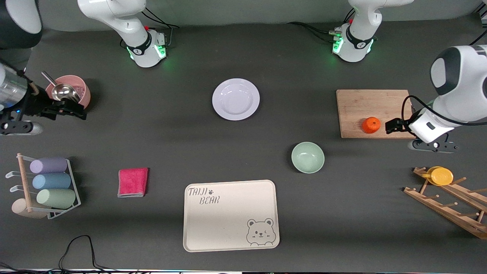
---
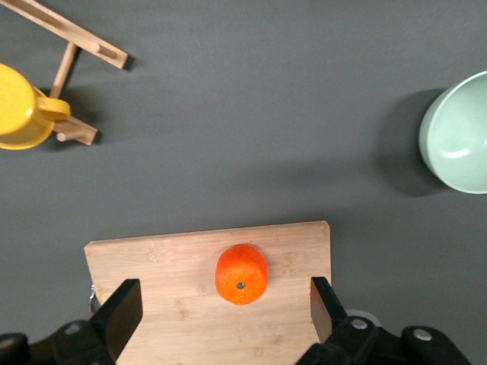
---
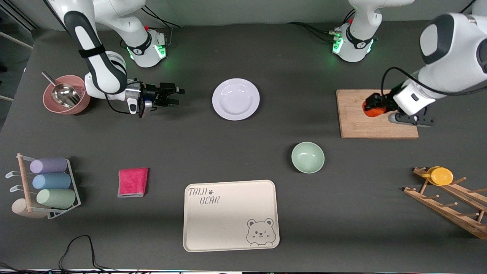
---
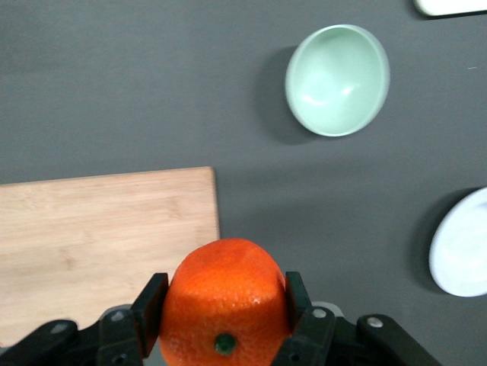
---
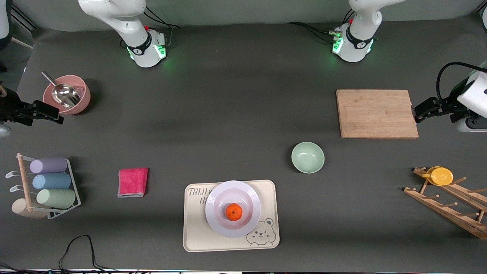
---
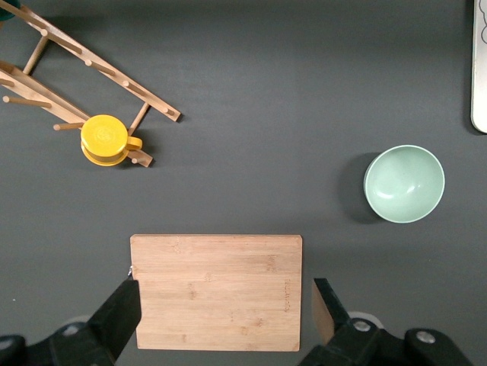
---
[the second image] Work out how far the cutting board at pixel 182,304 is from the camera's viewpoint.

about 0.42 meters

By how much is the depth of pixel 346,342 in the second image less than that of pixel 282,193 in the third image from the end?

0.36 meters

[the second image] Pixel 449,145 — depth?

about 0.37 meters

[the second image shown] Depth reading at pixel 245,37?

about 0.34 meters

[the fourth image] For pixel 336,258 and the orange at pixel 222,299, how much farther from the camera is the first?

about 0.38 meters

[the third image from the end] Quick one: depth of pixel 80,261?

about 0.42 meters

